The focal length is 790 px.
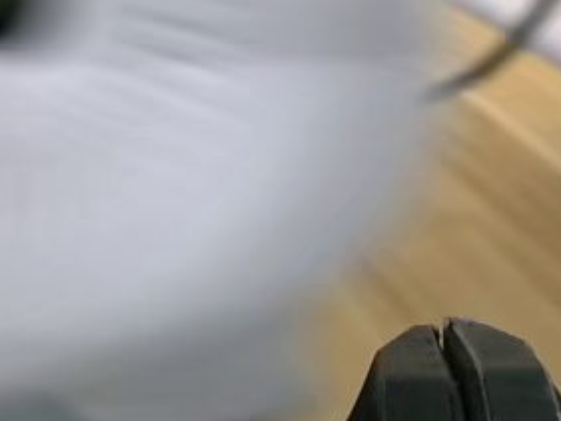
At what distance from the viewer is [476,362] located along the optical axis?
78 millimetres

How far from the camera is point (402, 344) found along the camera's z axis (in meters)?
0.09

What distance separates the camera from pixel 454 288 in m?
0.41

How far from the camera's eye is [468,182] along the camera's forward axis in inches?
18.20

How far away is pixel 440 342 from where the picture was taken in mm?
89

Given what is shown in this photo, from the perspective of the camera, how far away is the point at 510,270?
1.305ft
